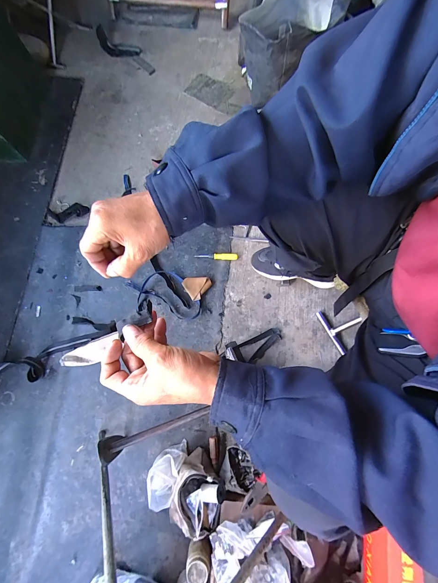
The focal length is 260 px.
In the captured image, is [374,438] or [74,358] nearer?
[374,438]

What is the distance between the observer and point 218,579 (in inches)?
19.69

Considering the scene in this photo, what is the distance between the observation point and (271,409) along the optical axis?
0.248 metres

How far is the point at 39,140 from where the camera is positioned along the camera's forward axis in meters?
0.848

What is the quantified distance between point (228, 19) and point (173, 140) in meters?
0.383

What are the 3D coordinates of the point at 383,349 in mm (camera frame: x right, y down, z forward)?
(238, 84, 370)

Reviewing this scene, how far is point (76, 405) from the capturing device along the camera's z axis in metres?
0.702

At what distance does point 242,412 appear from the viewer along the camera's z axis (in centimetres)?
25.0

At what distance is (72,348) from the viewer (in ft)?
2.426

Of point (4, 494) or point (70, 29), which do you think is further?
point (70, 29)

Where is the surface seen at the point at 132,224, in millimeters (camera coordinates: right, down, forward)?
(-92, -72, 284)

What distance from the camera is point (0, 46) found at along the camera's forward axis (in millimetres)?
693

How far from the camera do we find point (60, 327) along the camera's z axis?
0.768m

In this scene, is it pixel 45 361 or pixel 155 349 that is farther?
pixel 45 361

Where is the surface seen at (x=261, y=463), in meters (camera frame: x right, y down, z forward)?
(0.043, 0.175, 0.258)

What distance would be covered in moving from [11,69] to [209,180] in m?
0.872

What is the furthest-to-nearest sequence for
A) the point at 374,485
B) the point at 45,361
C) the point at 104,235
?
the point at 45,361
the point at 104,235
the point at 374,485

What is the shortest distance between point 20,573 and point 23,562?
2.1cm

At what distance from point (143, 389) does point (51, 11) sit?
1025mm

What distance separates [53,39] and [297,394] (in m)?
1.161

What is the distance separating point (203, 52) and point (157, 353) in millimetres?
1047

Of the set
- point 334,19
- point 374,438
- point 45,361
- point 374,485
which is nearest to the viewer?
point 374,485

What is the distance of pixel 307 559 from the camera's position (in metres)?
0.469
